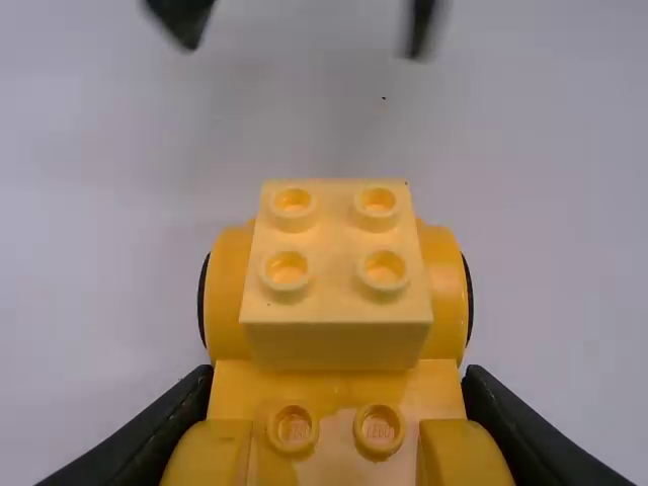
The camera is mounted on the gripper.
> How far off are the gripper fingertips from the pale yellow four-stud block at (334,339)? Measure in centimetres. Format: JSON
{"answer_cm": 3.2}
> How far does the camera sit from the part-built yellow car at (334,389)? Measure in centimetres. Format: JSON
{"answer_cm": 7.9}
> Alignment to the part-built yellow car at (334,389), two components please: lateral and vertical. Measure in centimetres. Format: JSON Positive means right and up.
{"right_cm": 0.0, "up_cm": 1.2}
